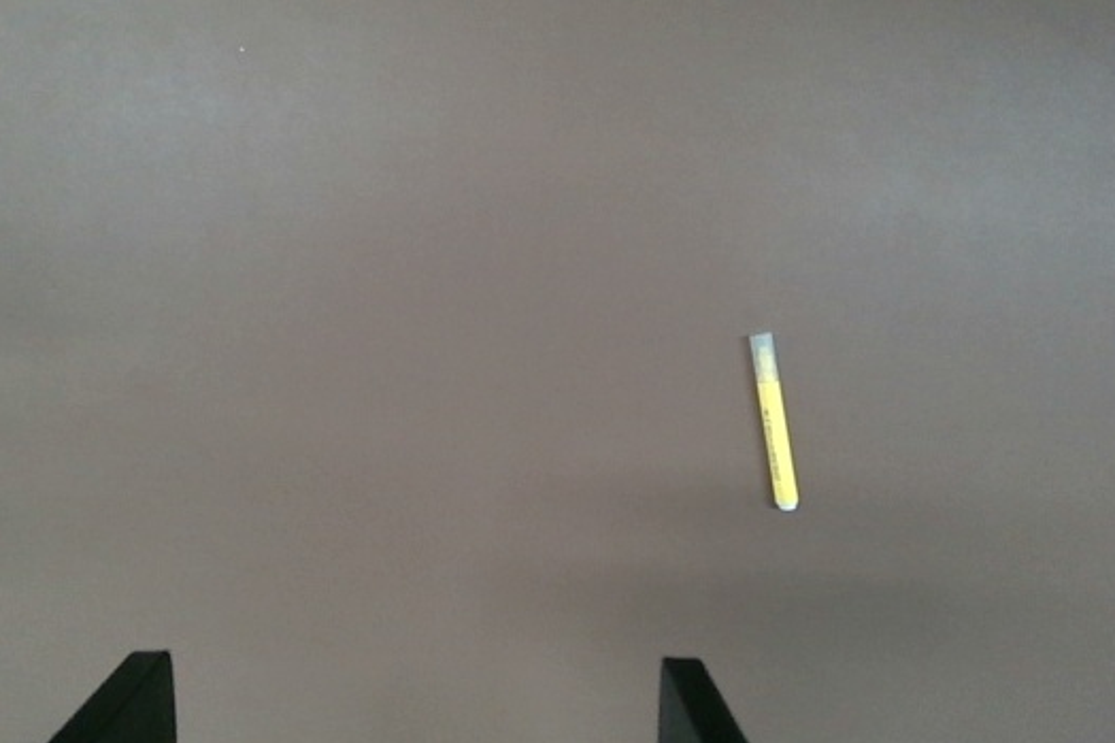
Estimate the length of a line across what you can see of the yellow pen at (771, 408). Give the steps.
Real size ≈ 13.1 cm
Endpoints: (760, 335), (788, 510)
Apparent size = sqrt((788 - 760)^2 + (510 - 335)^2) = 177 px
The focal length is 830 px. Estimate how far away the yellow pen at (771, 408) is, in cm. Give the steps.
Depth = focal length * real size / apparent size = 830 * 13.1 / 177 = 61.4 cm
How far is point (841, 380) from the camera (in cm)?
59.8
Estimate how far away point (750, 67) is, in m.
0.565
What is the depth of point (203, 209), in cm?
57.5
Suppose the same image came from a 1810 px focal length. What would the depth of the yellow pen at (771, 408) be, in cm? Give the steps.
Depth = focal length * real size / apparent size = 1810 * 13.1 / 177 = 134.0 cm
